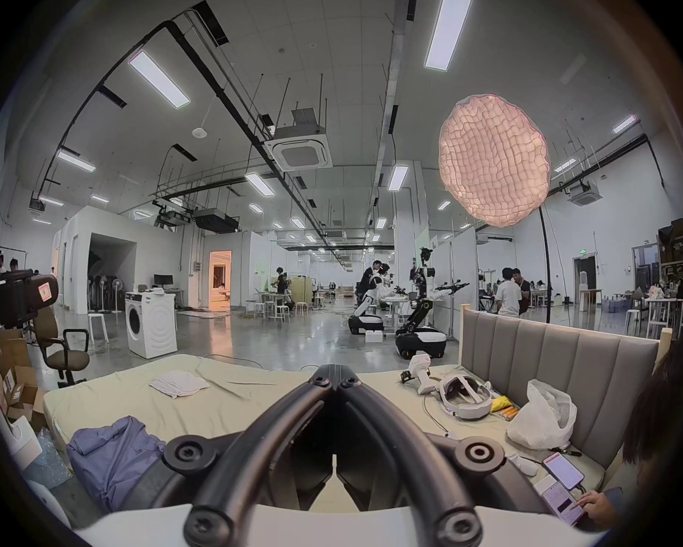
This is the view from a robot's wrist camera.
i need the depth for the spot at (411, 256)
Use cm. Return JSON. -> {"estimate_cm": 627.7}
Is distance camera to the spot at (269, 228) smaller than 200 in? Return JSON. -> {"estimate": false}
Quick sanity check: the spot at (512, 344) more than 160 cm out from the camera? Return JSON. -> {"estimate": false}
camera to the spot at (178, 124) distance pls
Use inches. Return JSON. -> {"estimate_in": 138.4}
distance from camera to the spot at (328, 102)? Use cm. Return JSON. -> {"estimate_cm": 389.4}
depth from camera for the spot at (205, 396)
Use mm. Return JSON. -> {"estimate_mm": 709}
